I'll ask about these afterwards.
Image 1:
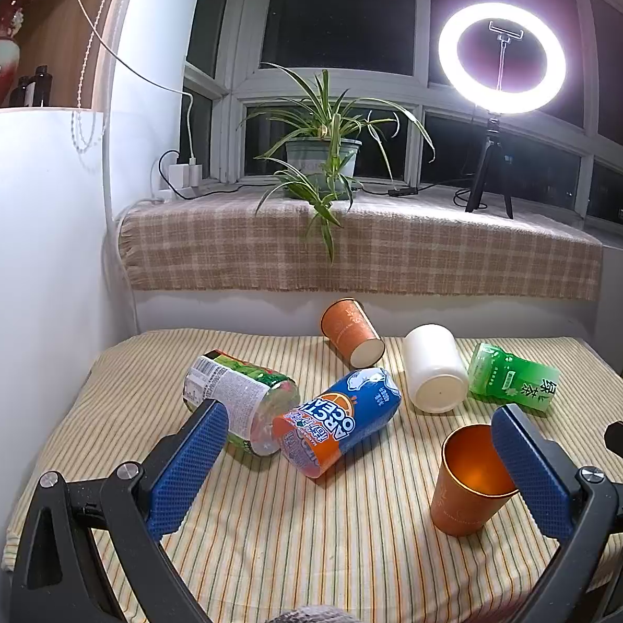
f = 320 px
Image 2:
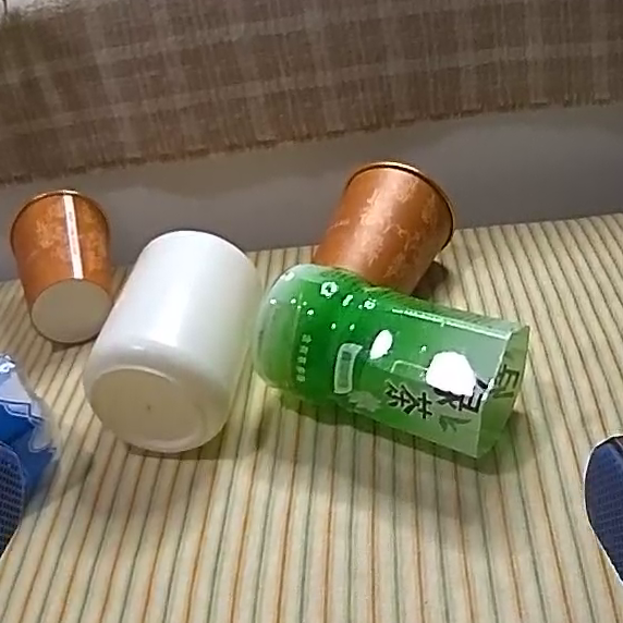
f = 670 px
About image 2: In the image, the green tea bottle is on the right.
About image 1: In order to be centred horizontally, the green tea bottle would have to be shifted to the left.
